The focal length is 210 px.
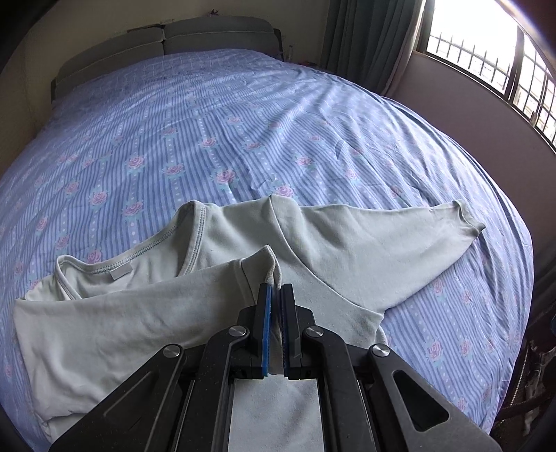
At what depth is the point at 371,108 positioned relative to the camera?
19.24 inches

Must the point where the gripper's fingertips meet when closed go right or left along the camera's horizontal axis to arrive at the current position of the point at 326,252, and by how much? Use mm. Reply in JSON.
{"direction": "right", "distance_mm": 43}

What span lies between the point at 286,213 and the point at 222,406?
159mm

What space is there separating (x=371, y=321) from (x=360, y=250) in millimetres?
65

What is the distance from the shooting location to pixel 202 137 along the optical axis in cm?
26.5

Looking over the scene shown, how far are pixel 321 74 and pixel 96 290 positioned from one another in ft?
4.049

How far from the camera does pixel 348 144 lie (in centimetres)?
31.0

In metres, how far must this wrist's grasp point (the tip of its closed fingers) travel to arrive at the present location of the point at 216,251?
0.061

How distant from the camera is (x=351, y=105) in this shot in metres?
0.468

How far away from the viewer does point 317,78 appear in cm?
75.1

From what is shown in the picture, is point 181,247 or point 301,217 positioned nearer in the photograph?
point 181,247

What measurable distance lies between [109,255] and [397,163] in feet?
1.378

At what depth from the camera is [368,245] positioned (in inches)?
7.27

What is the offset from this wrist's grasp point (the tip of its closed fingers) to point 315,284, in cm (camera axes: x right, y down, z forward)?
(3.1, 0.2, 2.8)

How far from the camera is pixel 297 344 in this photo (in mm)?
70

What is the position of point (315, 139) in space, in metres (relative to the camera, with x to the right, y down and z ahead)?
(0.060, -0.146, 0.296)

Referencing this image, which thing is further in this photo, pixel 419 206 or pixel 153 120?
pixel 153 120

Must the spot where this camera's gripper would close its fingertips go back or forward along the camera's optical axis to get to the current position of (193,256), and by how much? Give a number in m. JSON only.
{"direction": "forward", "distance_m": 0.028}

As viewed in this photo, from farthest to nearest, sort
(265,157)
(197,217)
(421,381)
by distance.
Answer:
(265,157) → (197,217) → (421,381)

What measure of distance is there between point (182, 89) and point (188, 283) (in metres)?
0.549

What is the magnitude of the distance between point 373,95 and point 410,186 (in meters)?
0.678

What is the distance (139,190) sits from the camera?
0.200 m

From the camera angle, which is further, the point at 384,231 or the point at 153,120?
the point at 153,120

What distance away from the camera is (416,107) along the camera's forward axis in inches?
43.58

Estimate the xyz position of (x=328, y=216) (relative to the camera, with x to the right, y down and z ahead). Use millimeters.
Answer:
(50, -18, 195)

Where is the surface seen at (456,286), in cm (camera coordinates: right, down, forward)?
(22.1, 6.1, 18.6)

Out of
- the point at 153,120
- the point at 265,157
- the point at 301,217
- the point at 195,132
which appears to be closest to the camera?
the point at 301,217
